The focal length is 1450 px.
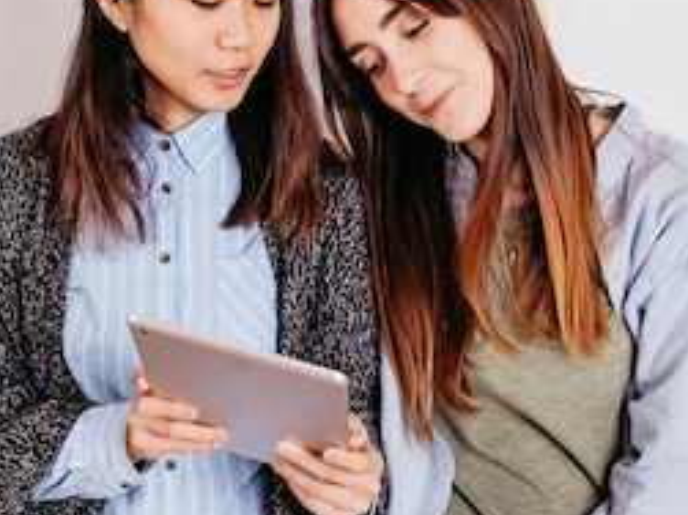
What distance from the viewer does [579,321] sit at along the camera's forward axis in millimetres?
1475

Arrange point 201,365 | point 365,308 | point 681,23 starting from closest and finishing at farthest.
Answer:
point 201,365, point 365,308, point 681,23

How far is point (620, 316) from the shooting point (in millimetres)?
1504

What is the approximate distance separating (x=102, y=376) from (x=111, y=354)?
27mm

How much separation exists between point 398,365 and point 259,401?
25cm

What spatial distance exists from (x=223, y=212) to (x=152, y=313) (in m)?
0.13

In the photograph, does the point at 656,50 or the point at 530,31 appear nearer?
the point at 530,31

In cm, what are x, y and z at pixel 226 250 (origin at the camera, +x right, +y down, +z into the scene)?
(-12, -1, 151)

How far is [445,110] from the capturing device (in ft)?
4.78

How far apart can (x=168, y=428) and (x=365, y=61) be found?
1.38 ft

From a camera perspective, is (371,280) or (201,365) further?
(371,280)

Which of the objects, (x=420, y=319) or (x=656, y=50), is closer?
(x=420, y=319)

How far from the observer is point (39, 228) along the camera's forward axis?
150cm

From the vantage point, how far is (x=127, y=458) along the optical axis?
1415 mm

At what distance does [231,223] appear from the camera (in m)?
1.51

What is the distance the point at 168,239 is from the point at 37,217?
0.14 meters

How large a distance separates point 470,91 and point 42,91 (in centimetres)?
93

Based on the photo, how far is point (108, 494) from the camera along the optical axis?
4.72 feet

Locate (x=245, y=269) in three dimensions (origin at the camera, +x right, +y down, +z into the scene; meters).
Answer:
(-0.10, 0.01, 1.51)

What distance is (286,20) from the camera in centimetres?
152

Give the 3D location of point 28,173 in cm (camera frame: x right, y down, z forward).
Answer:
(-33, -9, 152)

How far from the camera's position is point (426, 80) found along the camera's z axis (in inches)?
56.7

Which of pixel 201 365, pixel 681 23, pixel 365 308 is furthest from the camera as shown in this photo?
pixel 681 23
